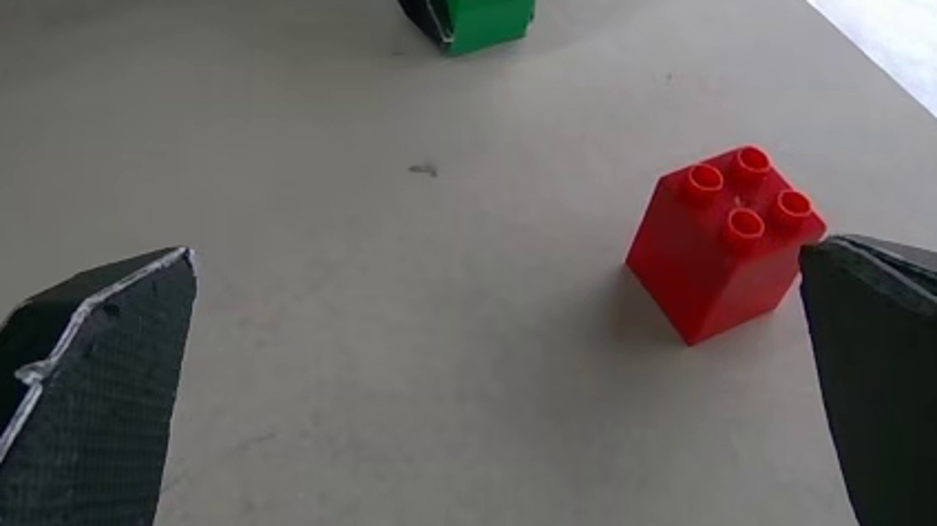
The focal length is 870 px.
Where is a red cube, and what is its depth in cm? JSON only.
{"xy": [728, 224], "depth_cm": 20.1}
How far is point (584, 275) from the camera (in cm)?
23.5
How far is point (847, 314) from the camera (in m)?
0.09
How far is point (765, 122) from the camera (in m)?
0.28
